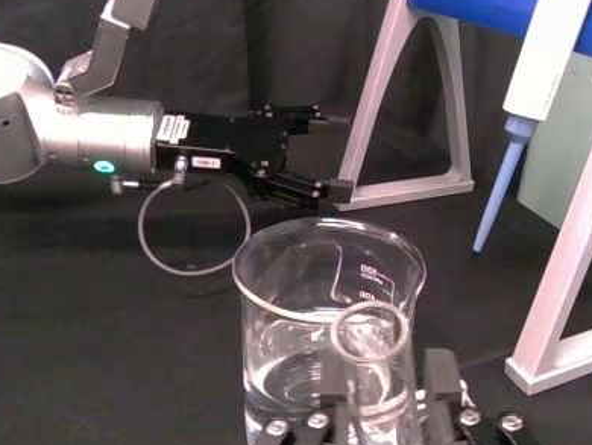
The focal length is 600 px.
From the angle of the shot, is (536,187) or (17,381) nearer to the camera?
(17,381)

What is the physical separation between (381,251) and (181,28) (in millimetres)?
636

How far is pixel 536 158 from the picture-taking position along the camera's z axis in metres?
1.04

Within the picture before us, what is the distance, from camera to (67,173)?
0.69 m

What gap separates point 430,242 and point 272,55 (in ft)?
1.55

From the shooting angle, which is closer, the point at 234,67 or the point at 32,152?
the point at 32,152

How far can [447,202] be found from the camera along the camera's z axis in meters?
0.65

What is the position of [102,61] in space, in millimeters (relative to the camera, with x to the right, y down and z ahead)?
(-128, -107, 399)

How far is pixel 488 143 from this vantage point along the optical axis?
40.89 inches

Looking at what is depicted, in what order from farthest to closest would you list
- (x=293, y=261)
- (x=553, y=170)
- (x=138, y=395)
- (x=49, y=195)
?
(x=553, y=170)
(x=49, y=195)
(x=138, y=395)
(x=293, y=261)

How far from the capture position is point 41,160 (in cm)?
45.8

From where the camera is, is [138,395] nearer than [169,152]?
Yes

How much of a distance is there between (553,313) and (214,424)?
220mm

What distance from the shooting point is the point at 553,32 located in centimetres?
34.5

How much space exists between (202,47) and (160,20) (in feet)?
0.23

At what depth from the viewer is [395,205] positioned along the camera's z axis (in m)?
0.64

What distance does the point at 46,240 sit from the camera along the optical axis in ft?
1.84

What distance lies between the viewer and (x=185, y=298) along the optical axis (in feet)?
1.59

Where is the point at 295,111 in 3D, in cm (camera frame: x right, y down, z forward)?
(0.0, -9.4, 50.2)

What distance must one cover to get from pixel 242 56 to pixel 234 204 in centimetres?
35.1

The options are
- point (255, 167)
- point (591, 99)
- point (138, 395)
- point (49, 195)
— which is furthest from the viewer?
point (591, 99)

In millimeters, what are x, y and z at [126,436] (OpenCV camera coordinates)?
(-97, 123, 365)

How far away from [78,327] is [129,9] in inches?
9.05
